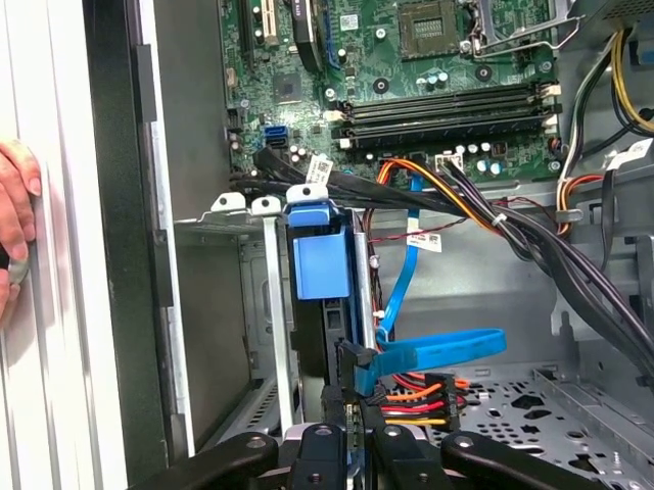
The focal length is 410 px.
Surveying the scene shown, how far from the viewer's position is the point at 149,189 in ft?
0.54

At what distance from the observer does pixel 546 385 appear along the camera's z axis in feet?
0.90

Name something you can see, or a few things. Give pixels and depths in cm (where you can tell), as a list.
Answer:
- blue wire (440,346)
- disk (313,259): 16.8 cm

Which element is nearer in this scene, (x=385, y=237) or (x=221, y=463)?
(x=221, y=463)

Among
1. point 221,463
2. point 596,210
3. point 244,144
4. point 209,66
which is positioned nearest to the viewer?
point 221,463

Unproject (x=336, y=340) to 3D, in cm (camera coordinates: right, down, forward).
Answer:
(0.5, 3.9, 17.3)

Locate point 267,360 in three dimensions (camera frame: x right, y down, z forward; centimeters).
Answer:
(-4.6, 9.0, 32.7)

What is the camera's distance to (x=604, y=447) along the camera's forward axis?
7.91 inches

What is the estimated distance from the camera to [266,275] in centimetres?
32.8

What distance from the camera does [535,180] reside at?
29.8 centimetres

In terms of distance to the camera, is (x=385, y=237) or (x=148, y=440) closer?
(x=148, y=440)

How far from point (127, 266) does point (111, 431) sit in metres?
0.27

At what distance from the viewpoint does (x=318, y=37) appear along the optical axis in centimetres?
25.9

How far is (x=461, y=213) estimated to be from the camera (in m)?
0.25

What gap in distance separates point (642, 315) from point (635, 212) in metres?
0.11

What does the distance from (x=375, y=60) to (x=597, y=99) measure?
0.536 feet

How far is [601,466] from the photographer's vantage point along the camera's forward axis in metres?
0.19

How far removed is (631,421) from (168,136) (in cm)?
27.9
